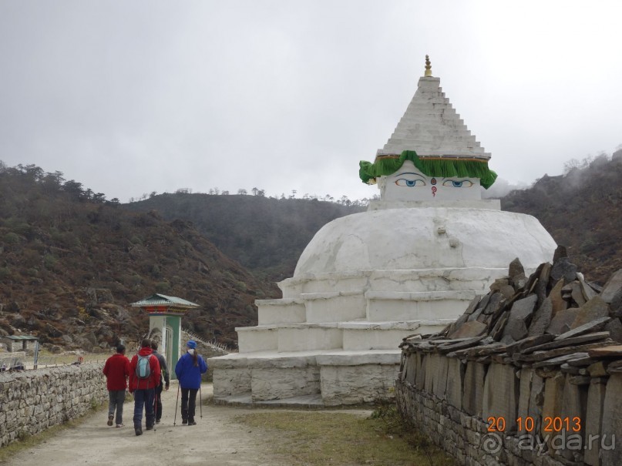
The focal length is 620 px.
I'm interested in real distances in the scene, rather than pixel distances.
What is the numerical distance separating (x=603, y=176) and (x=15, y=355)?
4494 centimetres

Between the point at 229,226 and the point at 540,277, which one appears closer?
the point at 540,277

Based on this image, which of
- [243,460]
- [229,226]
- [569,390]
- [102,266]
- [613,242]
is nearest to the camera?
[569,390]

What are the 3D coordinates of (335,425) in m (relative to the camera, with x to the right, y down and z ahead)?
(0.33, 2.57, 8.25)

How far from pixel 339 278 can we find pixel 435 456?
23.1 feet

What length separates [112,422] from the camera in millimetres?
8711

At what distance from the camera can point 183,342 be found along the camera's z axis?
875 inches

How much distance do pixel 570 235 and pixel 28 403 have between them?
38.0m

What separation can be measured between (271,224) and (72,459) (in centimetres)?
6380

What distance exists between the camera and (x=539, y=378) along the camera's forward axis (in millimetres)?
3820

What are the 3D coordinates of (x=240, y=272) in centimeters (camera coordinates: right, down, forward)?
(-589, 330, 5194)

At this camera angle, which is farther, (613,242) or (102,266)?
(102,266)

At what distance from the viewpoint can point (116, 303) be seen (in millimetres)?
38062

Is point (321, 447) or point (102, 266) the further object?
point (102, 266)

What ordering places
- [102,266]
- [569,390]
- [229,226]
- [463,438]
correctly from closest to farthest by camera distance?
[569,390] < [463,438] < [102,266] < [229,226]

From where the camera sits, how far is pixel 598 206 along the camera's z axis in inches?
1650

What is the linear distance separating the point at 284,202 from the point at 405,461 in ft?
238

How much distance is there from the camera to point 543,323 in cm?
489

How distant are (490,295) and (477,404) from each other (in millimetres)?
2202

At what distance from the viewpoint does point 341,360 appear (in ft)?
34.2

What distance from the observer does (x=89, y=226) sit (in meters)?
50.6

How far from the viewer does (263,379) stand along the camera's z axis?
36.8ft

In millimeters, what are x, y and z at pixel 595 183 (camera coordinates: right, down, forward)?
(21843, -3788, 47500)
